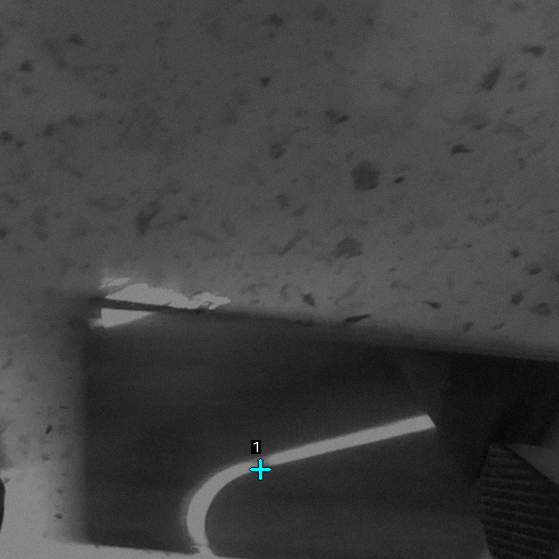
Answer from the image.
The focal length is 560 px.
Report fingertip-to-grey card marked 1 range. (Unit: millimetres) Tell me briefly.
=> Around 5 mm to the grey card marked 1.
